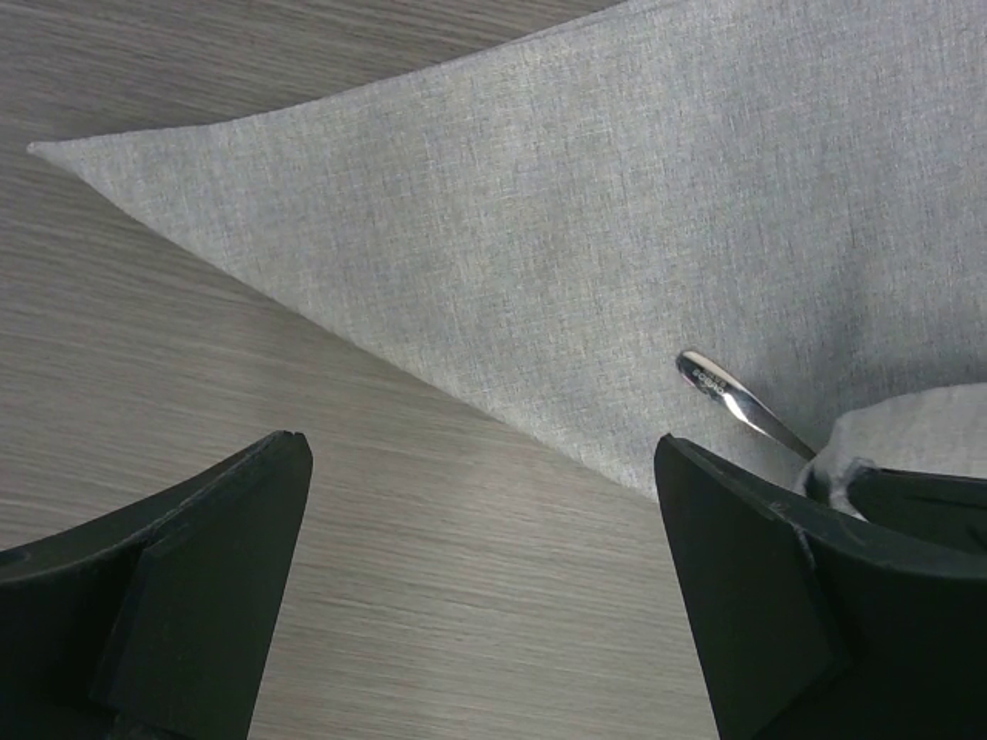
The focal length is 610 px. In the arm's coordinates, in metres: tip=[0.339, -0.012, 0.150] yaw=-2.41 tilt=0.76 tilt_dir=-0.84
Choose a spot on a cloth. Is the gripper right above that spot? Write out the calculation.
Cloth: pixel (745, 184)
Going straight down, the gripper lands at: (483, 380)
Error right in the picture ≈ 0.117 m
Error up in the picture ≈ 0.088 m
Picture right, in the arm's axes = (cos(yaw), sin(yaw)) = (cos(-2.41), sin(-2.41)) = (-0.744, -0.668)
Picture up, in the arm's axes = (-sin(yaw), cos(yaw)) = (0.668, -0.744)
Move = error right × picture right + error up × picture up = 0.117 × (-0.744, -0.668) + 0.088 × (0.668, -0.744) = (-0.028, -0.144) m
Target = tip + move = (0.339, -0.012) + (-0.028, -0.144) = (0.311, -0.156) m
Length of the move = √((-0.028)² + (-0.144)²) = 0.147 m
Lined up (within 0.02 m)? 0.147 ≥ 0.02, so no
